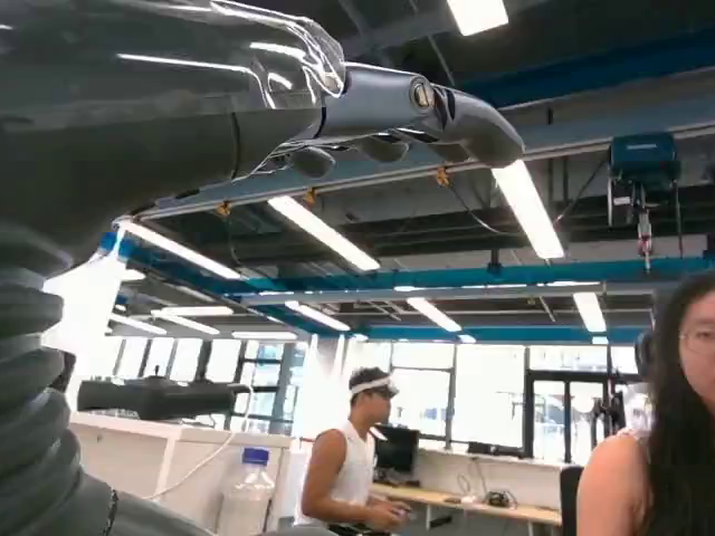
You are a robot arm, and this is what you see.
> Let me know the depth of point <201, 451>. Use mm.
About 571 millimetres from the camera.
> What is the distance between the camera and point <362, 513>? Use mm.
Its depth is about 1777 millimetres.
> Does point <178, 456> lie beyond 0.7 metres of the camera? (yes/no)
No.
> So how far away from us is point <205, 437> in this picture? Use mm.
I'd estimate 577 millimetres.
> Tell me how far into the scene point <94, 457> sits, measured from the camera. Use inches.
Maybe 33.2 inches.
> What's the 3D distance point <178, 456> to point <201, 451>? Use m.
About 0.028 metres apart.
